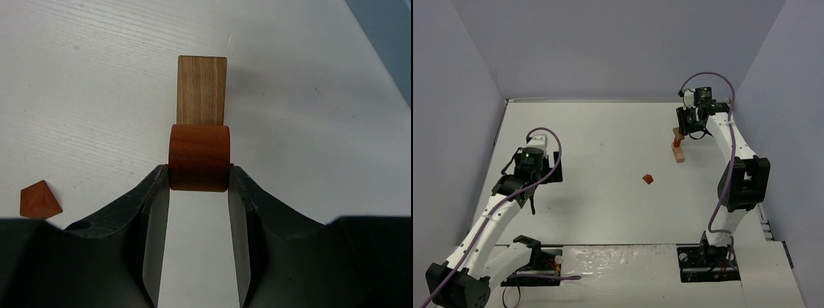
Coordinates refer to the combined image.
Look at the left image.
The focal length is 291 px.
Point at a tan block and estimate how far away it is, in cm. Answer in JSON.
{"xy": [201, 87], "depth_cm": 17.9}
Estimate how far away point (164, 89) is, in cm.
28.1
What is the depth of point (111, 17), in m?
0.27
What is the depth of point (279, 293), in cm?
6.1
